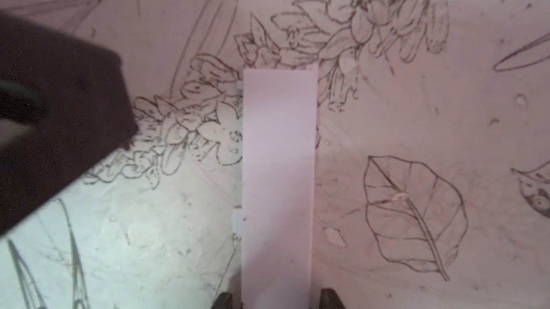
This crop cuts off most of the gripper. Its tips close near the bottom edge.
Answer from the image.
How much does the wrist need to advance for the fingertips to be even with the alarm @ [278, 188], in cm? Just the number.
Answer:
1.3
